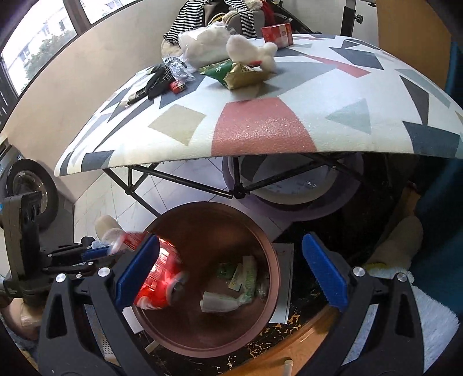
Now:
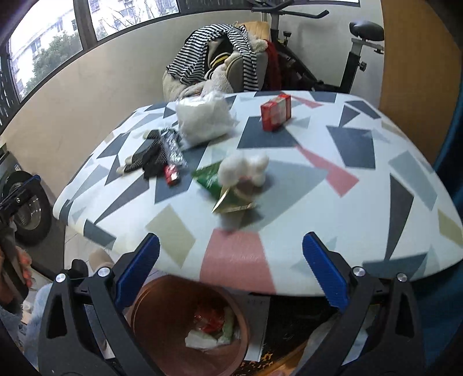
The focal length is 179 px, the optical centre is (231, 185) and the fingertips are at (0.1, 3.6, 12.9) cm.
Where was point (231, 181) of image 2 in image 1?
[241, 54]
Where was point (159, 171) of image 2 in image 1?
[164, 90]
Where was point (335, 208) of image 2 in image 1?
[353, 83]
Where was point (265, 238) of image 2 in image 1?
[286, 100]
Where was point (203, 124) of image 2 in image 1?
[208, 47]
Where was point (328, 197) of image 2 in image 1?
[344, 77]
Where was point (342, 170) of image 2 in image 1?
[351, 66]
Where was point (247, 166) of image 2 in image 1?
[256, 50]
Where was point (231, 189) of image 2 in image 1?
[242, 64]
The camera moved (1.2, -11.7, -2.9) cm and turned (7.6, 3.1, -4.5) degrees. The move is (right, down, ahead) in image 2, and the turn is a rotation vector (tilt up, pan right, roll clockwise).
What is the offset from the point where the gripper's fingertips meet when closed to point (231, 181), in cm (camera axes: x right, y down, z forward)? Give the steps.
Same point in image 1: (241, 54)
Lens distortion: too large to triangulate
Estimated depth ≈ 20.3 cm
Right of the camera = (x - centre x) · depth / focal length = (231 - 231) · 20.3 / 179 = 0.0 cm
Down from the camera = (y - centre y) · depth / focal length = (181 - 185) · 20.3 / 179 = -0.5 cm
Offset = (right, down, depth) - fingertips = (0.0, -0.5, 20.3) - (0.1, 3.6, 12.9) = (-0.1, -4.1, 7.4) cm
Would the fingertips close on that exact spot? no
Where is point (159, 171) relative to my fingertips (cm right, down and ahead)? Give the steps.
Same point in image 1: (164, 90)
Lens distortion: too large to triangulate
Estimated depth ≈ 30.8 cm
Right of the camera ≈ -13.4 cm
Down from the camera ≈ -2.5 cm
Offset = (right, down, depth) - fingertips = (-13.4, -2.5, 30.8) - (0.1, 3.6, 12.9) = (-13.5, -6.1, 17.9) cm
Would the fingertips close on that exact spot? no
